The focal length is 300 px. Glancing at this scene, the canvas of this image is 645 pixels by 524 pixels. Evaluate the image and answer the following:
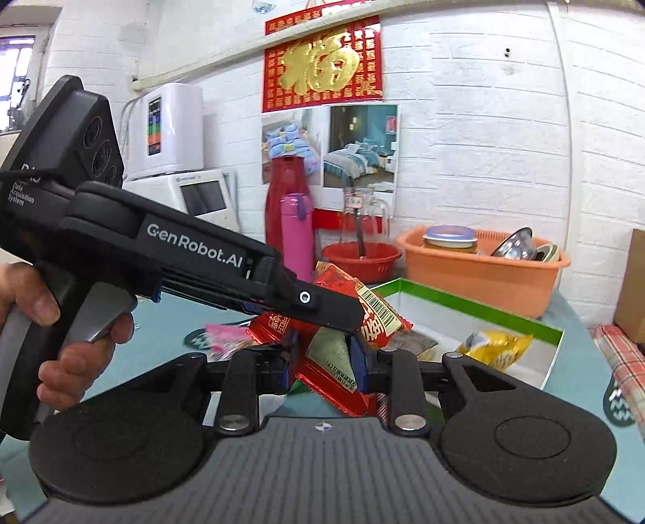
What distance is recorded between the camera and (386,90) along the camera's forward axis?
648 mm

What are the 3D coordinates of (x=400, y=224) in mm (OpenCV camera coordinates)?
(187, -97, 734)

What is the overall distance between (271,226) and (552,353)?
0.642 meters

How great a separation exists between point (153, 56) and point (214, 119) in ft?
1.737

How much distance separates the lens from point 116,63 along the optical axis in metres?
0.795

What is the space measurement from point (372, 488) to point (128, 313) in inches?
5.06

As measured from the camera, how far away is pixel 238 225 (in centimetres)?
92.0

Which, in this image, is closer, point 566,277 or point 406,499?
point 406,499

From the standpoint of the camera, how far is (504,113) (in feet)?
1.784

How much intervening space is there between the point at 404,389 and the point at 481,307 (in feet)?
1.166

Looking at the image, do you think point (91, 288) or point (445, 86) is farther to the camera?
point (445, 86)

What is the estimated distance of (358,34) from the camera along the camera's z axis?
617 mm

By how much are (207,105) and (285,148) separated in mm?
387

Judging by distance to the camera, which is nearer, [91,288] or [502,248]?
[91,288]

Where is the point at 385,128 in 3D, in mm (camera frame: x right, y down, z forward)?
(145, -320, 659)

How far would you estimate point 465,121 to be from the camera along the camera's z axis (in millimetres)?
593

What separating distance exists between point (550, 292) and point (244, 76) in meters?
0.986

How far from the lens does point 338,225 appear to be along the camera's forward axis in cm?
77.7

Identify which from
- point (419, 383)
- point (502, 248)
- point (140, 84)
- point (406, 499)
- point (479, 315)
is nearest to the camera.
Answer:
point (406, 499)

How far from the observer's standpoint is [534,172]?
1.810ft

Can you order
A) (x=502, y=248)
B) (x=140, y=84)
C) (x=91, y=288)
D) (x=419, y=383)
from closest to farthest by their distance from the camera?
(x=419, y=383)
(x=91, y=288)
(x=502, y=248)
(x=140, y=84)

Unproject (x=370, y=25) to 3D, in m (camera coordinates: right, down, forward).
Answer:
(0.118, -0.617, 0.595)

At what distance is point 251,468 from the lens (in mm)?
43
